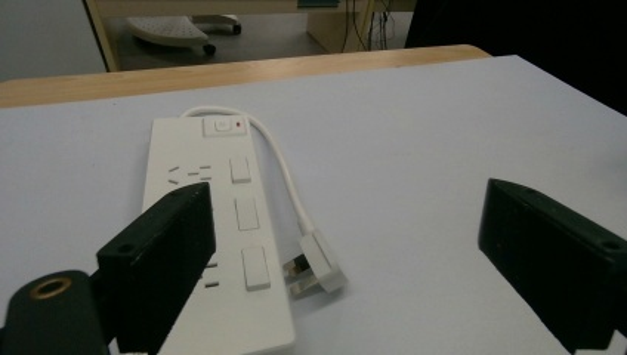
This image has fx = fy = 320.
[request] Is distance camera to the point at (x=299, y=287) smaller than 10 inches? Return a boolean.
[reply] true
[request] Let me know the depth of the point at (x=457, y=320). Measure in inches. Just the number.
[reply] 8.7
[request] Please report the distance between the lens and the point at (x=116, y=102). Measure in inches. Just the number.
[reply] 13.2
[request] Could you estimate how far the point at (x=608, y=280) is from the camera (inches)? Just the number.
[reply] 2.4
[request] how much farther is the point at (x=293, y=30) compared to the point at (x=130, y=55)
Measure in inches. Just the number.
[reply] 19.4
